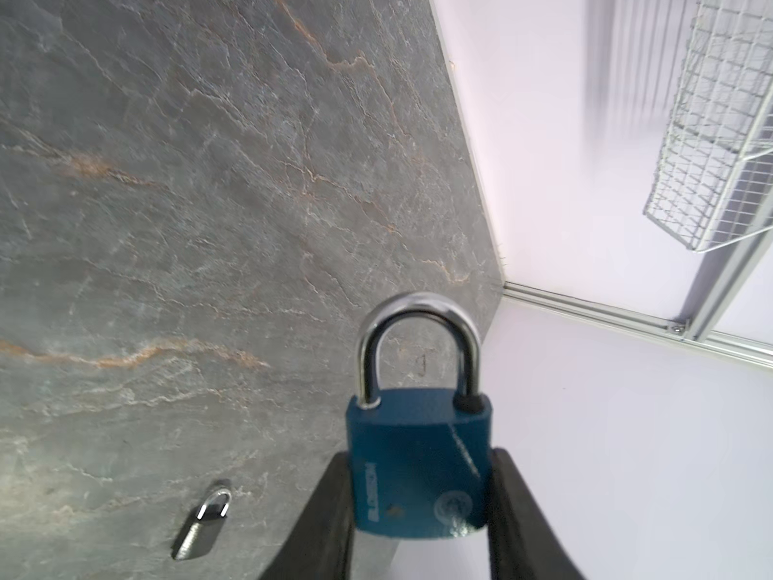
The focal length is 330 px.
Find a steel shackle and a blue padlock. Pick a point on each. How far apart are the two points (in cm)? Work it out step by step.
Steel shackle: at (415, 305), depth ≈ 7.7 cm
Blue padlock: at (418, 431), depth ≈ 8.0 cm
Offset across the image ≈ 2.9 cm
Depth offset = 8.0 − 7.7 = 0.3 cm
Distance = √(offset across the image² + depth offset²) = √(2.9² + 0.3²) = 2.9 cm
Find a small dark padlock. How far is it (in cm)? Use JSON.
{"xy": [199, 532], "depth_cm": 27.2}
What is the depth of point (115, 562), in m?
0.235
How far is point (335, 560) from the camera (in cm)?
6.1
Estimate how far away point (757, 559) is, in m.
0.509
